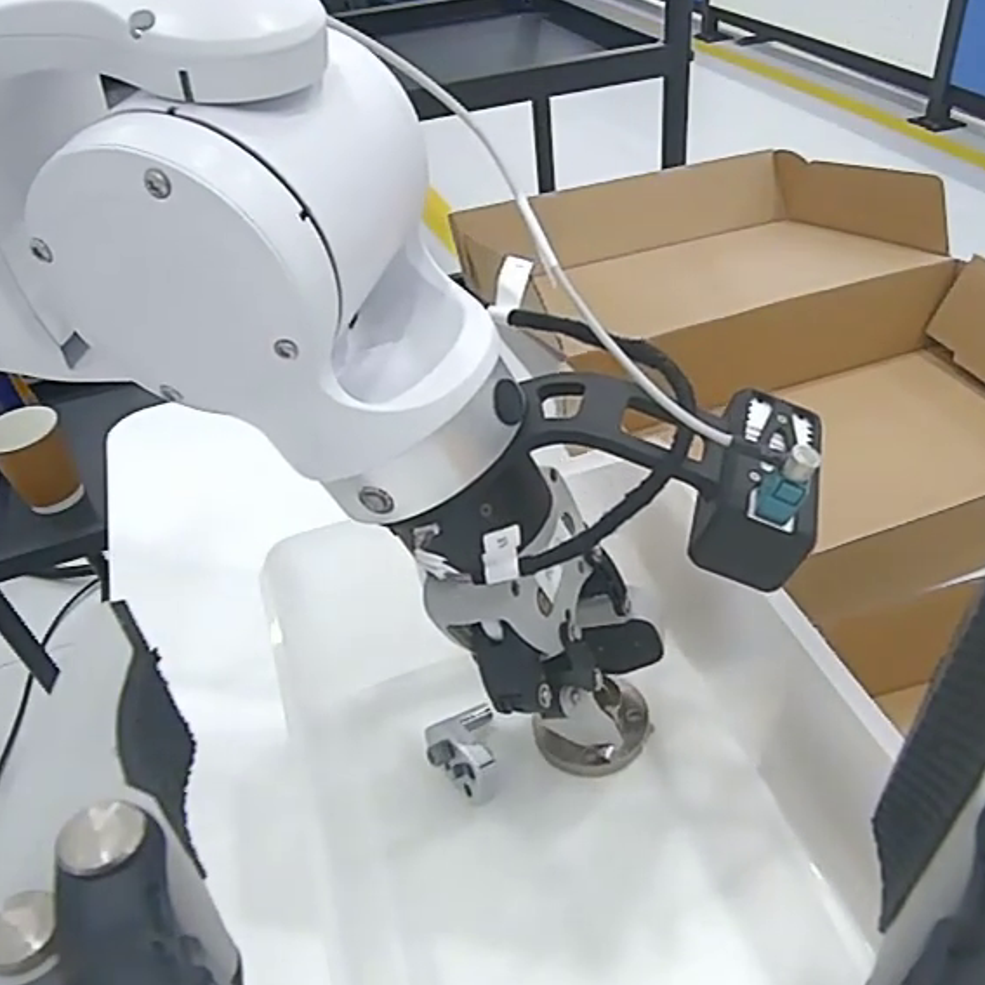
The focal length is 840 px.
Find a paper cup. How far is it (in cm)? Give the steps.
Position in the image: (23, 464)
Edge pixels: (8, 412), (58, 511)
Apparent span = √((58 - 8)² + (511 - 412)²) = 111 px
Actual span ≈ 11.4 cm
Depth = focal length × actual span / apparent span = 840 × 11.4 / 111 = 86.3 cm
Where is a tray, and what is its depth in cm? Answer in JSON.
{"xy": [582, 940], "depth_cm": 31.7}
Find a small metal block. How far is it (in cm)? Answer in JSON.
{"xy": [462, 758], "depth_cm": 36.5}
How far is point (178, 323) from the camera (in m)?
0.214
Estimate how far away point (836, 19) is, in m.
2.507
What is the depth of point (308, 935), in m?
0.322
